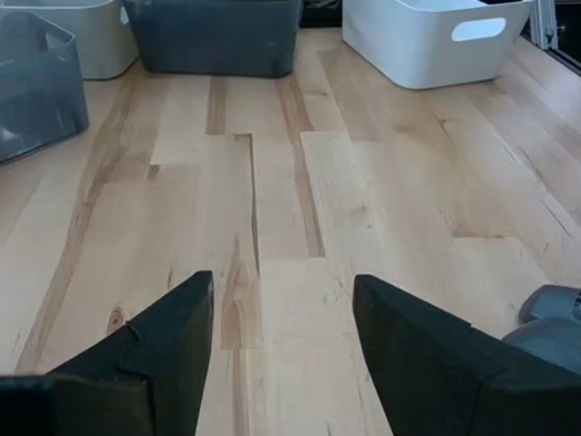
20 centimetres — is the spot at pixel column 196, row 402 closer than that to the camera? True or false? True.
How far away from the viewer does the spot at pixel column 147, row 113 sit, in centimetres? 40.6
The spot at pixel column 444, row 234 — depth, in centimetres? 29.5
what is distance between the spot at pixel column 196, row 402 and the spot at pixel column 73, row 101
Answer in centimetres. 35.1
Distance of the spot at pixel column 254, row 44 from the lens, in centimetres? 43.6
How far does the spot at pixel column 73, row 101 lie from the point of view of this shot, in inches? 14.0
